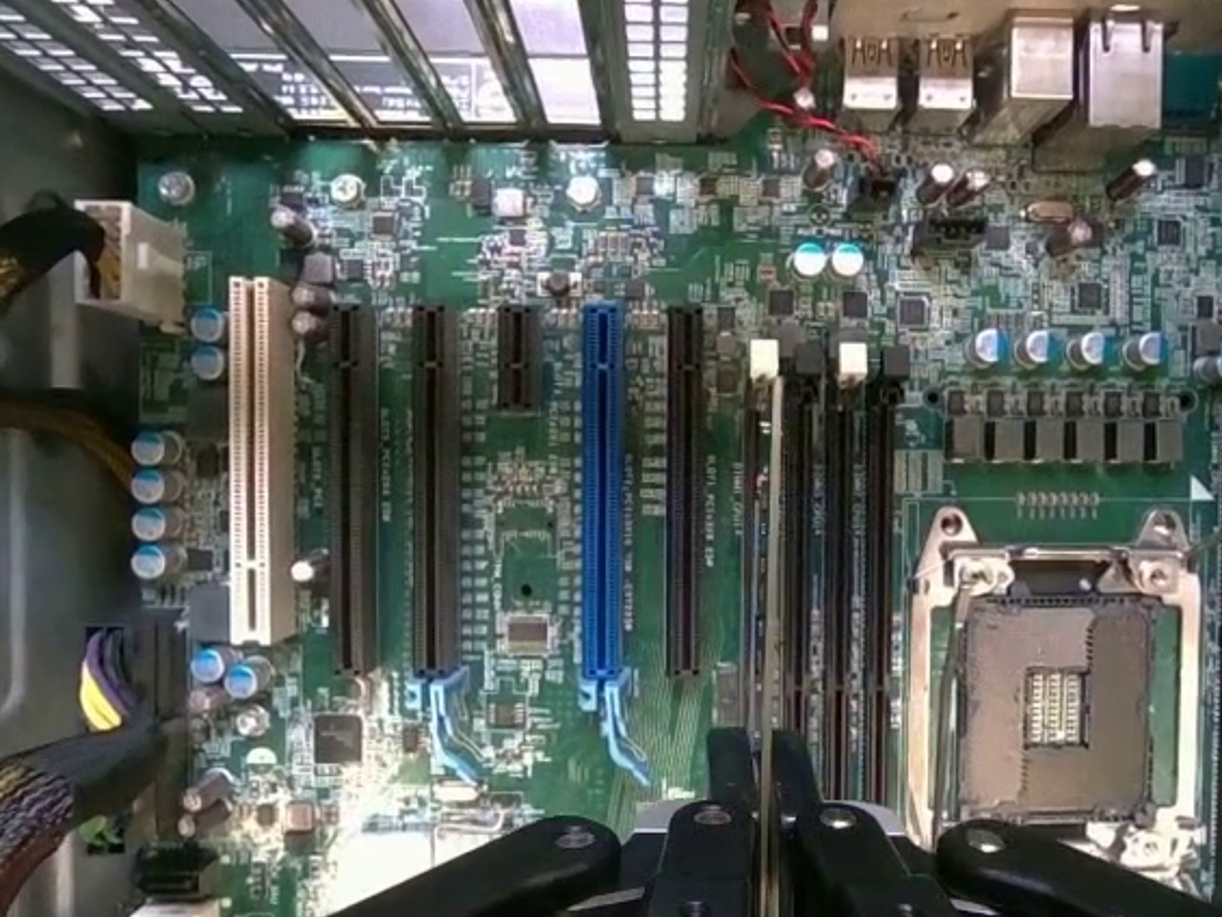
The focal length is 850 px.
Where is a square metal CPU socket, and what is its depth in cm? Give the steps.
Location: (1054, 667)
Opposite edges: (1050, 822), (1061, 598)
Size in pixels = √((1061 - 1050)² + (822 - 598)²) = 224 px
True size ≈ 5.8 cm
Distance = focal length · true size / size in pixels = 850 · 5.8 / 224 = 22.0 cm
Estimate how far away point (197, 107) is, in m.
0.192
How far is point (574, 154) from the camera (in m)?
0.212
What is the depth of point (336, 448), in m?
0.203
